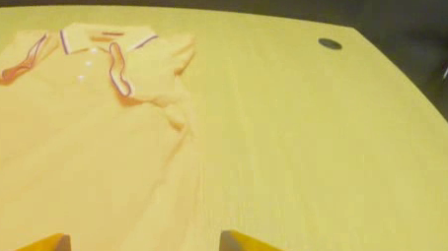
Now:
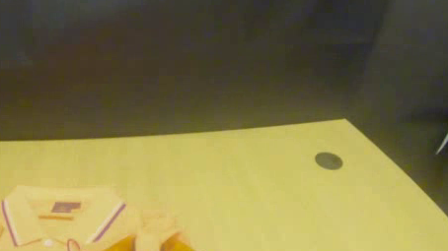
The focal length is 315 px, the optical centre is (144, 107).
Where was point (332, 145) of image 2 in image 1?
[336, 37]
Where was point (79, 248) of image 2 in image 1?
[120, 53]
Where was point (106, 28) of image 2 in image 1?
out of view
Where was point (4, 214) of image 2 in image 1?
[61, 37]
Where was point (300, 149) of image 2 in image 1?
[308, 34]
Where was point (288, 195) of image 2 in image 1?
[287, 52]
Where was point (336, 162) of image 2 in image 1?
[337, 46]
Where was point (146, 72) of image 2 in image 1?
out of view
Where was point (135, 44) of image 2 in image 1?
out of view
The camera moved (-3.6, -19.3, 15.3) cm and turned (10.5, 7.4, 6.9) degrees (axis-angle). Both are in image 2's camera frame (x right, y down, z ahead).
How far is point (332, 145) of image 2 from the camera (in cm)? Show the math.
Match in image 1: (336, 37)
Lens distortion: too large to triangulate
Depth by eye ≈ 53.7 cm
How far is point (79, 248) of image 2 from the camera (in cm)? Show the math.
Match in image 1: (120, 53)
Lens distortion: too large to triangulate
Depth by eye ≈ 34.9 cm
